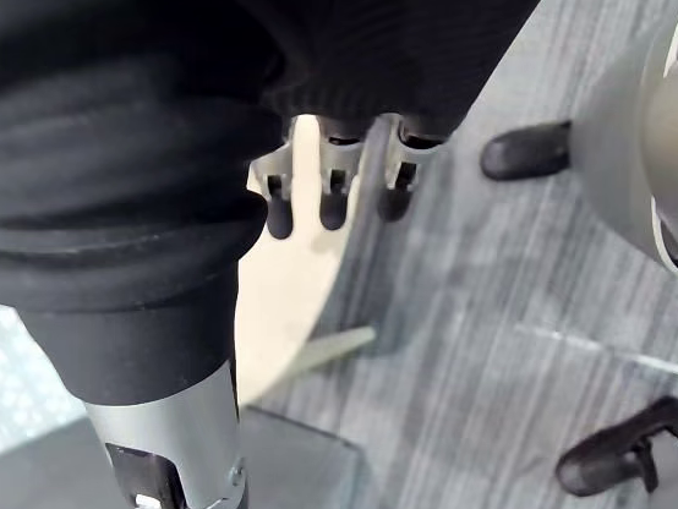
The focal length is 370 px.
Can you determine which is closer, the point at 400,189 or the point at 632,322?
the point at 400,189

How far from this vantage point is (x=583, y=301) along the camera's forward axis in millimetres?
546

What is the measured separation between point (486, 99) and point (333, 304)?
409mm

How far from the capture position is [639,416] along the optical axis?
519mm

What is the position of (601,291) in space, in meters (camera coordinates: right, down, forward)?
(0.379, 0.055, 0.539)

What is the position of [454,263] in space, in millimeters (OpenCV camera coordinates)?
(186, 16, 600)

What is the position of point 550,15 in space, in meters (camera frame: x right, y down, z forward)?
(0.301, -0.341, 0.550)

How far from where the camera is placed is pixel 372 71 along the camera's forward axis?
0.261 feet

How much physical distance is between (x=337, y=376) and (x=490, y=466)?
288 mm

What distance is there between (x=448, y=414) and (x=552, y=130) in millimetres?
458

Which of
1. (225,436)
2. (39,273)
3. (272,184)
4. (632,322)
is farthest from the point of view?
(632,322)

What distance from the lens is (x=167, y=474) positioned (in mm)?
72

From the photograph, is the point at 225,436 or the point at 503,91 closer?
the point at 225,436

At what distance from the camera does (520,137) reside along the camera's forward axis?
53.4 centimetres

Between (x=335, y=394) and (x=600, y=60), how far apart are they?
65.4cm

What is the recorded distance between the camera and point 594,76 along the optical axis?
1.748 feet

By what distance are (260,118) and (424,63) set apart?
43mm

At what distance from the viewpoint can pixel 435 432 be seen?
24.05 inches

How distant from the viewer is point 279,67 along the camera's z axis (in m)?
0.060

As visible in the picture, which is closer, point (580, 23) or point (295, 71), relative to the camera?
point (295, 71)

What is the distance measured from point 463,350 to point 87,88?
62.6 cm

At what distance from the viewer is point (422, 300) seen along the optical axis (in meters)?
0.616

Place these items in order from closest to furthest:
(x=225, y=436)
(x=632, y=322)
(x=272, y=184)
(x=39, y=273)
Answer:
(x=39, y=273) → (x=225, y=436) → (x=272, y=184) → (x=632, y=322)
